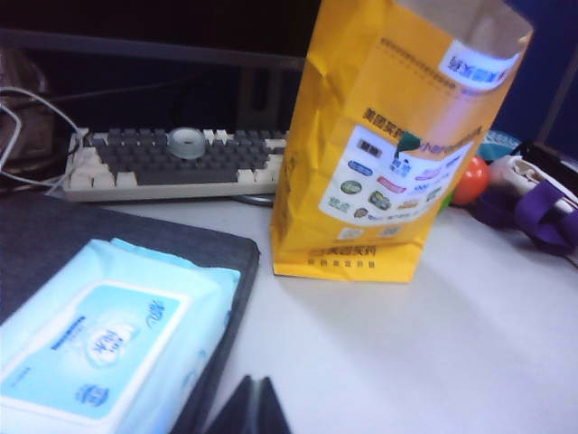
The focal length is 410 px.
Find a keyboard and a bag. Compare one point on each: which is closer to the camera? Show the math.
Keyboard: at (121, 165), depth ≈ 48.8 cm
Bag: at (406, 81), depth ≈ 26.7 cm
Comparison: 26.7 < 48.8
Closer to the camera: bag
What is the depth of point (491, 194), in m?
0.591
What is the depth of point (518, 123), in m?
0.882
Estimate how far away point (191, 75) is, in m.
0.591
